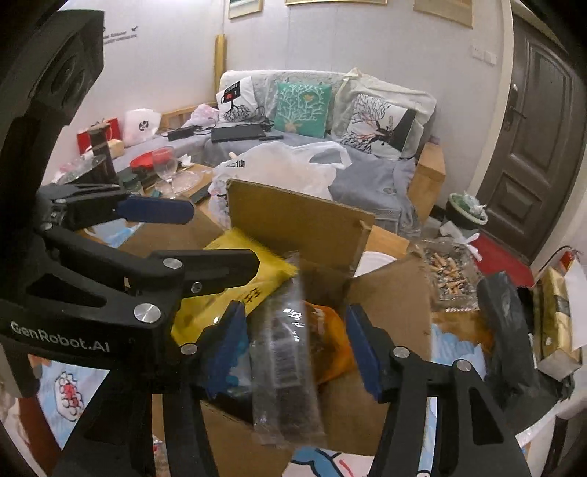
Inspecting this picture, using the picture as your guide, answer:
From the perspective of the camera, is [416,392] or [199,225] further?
[199,225]

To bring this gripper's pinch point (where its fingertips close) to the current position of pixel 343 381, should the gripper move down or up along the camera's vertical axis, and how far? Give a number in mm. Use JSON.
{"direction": "down", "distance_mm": 51}

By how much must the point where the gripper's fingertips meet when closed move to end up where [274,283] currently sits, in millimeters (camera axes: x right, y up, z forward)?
(-15, 11, 47)

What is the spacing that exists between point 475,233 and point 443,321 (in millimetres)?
981

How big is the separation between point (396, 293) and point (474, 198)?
1.296m

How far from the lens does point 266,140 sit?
125.7cm

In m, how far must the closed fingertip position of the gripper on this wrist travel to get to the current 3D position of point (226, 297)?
0.059

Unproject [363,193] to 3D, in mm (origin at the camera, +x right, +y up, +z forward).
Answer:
(289, 229, 865)

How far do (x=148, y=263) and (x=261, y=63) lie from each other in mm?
2113

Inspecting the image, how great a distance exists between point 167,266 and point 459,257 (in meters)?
0.508

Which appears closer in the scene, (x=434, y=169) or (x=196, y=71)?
(x=434, y=169)

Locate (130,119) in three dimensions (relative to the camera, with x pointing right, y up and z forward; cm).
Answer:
(-117.7, 95.1, 111.9)

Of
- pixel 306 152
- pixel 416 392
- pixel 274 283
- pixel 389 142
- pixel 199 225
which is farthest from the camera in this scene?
pixel 389 142

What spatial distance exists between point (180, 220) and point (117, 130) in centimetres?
175.0

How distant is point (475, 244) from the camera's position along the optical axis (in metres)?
0.905

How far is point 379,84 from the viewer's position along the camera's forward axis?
41.97 inches

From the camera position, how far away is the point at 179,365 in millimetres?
64

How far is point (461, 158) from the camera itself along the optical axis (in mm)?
1093

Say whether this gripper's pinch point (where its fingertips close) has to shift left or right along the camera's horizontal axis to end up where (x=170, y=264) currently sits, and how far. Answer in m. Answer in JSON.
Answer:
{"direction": "left", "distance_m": 0.044}

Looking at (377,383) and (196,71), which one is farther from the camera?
(196,71)

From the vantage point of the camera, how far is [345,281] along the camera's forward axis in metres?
0.214

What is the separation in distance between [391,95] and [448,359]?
141.9 centimetres

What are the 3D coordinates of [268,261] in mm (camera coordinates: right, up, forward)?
(-20, -10, 191)

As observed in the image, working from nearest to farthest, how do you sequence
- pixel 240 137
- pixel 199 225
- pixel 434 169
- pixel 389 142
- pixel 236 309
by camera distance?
pixel 236 309 < pixel 199 225 < pixel 434 169 < pixel 389 142 < pixel 240 137

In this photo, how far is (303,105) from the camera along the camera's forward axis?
126.3 centimetres

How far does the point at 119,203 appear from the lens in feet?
0.374

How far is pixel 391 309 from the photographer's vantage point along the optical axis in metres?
0.146
